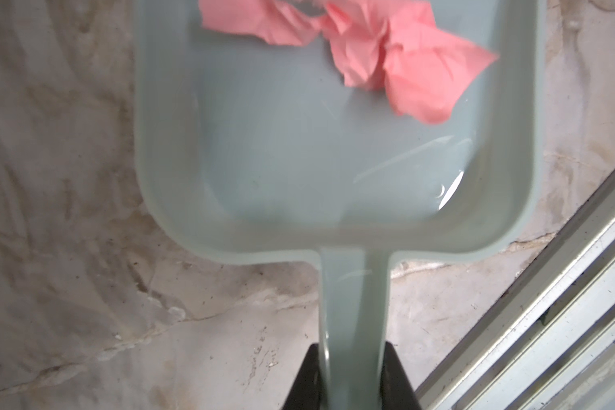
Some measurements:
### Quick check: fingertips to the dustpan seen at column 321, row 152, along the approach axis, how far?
1.6in ahead.

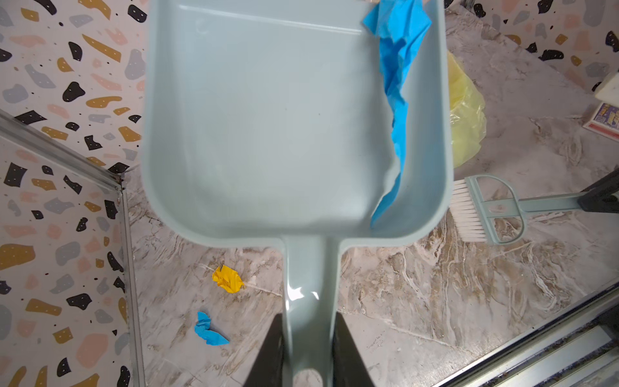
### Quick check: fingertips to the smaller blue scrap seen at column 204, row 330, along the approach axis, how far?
8.5in ahead.

